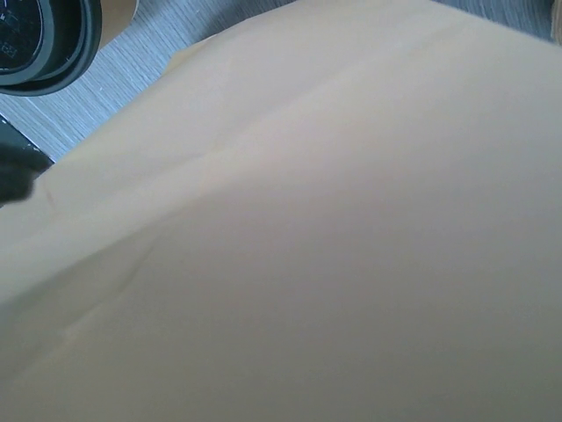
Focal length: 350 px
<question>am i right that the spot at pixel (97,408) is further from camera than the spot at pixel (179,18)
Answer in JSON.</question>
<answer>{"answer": false}</answer>
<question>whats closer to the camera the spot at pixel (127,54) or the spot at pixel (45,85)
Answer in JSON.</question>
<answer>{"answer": "spot at pixel (45,85)"}</answer>
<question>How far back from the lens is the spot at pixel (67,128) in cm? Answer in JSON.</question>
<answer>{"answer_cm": 27.0}</answer>
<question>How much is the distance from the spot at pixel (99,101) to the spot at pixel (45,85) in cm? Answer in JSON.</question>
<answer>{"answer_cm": 11.0}</answer>
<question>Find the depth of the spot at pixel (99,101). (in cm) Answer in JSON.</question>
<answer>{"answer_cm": 25.8}</answer>
